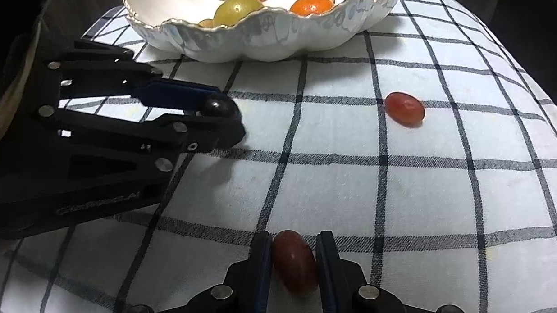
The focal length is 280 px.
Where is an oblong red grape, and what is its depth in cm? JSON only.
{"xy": [296, 267], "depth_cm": 10.3}
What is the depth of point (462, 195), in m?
0.145
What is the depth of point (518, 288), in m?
0.105
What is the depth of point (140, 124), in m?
0.101
